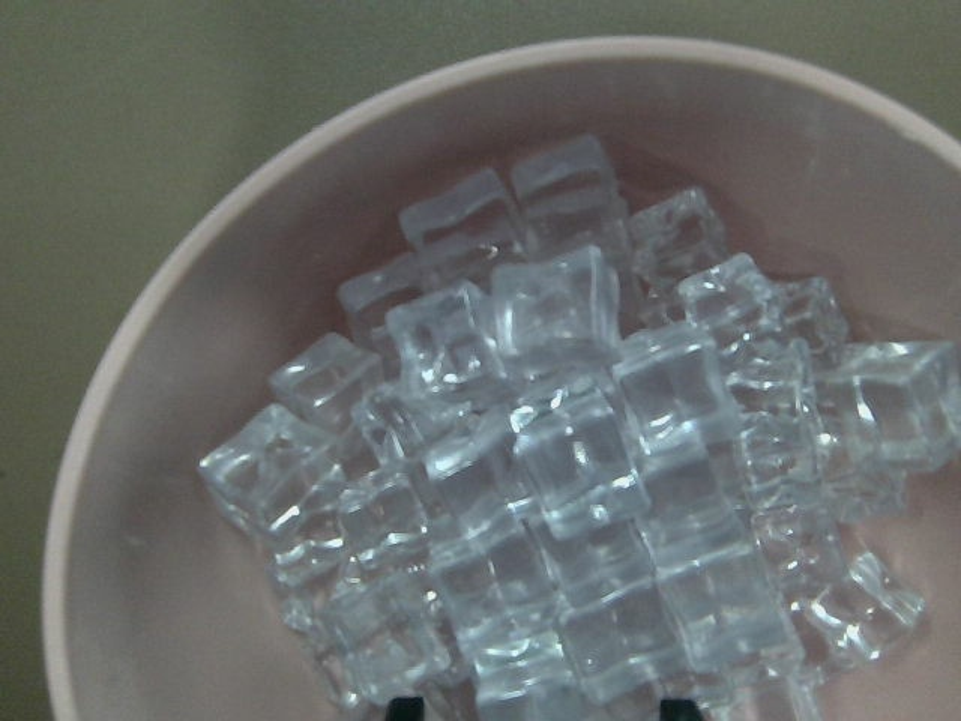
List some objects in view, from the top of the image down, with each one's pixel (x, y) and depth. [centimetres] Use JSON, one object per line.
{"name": "clear ice cube", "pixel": [473, 227], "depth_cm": 15.3}
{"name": "clear ice cube", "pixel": [680, 236], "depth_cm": 16.0}
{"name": "clear ice cube", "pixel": [365, 299], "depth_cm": 16.6}
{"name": "clear ice cube", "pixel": [732, 301], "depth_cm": 16.0}
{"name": "clear ice cube", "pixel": [556, 313], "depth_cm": 14.9}
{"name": "clear ice cube", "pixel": [813, 314], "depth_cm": 16.4}
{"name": "clear ice cube", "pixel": [446, 346], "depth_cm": 15.0}
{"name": "clear ice cube", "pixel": [670, 379], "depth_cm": 15.5}
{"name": "clear ice cube", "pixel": [322, 385], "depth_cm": 16.8}
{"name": "clear ice cube", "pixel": [397, 424], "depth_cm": 15.8}
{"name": "clear ice cube", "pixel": [575, 457], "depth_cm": 15.2}
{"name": "clear ice cube", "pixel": [259, 478], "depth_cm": 16.2}
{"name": "clear ice cube", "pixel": [383, 521], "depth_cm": 16.7}
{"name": "clear ice cube", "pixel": [801, 547], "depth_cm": 17.0}
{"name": "clear ice cube", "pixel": [586, 568], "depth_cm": 16.2}
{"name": "clear ice cube", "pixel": [493, 586], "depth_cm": 16.3}
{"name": "pink bowl", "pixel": [155, 607], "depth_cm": 14.3}
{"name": "clear ice cube", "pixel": [727, 612], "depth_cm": 16.5}
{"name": "clear ice cube", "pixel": [617, 643], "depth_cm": 16.4}
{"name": "clear ice cube", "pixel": [388, 649], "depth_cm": 17.0}

